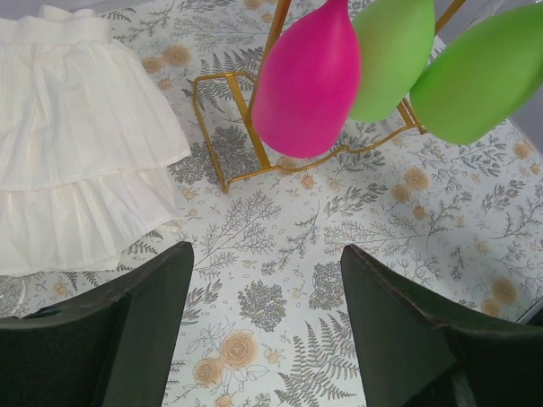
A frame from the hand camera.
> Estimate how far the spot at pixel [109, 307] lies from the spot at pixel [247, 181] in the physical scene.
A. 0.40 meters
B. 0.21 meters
A.
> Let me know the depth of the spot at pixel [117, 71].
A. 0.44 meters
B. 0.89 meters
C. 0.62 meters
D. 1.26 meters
A.
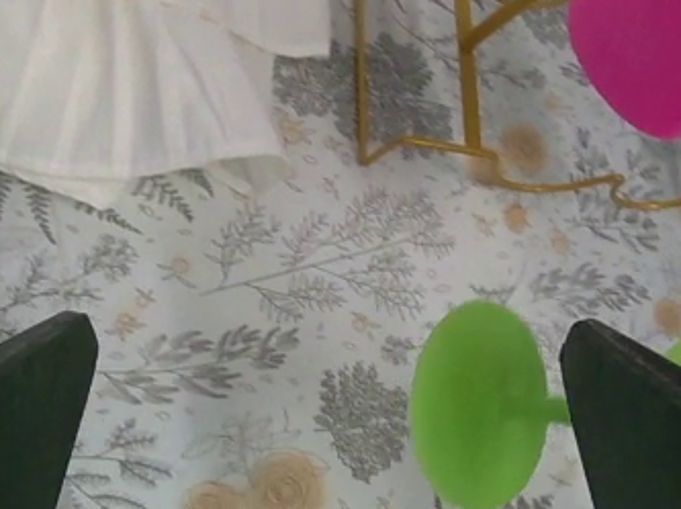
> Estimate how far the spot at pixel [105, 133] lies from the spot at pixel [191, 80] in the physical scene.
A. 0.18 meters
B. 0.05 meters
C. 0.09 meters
B.
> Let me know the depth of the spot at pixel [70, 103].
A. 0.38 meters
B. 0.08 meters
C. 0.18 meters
A.
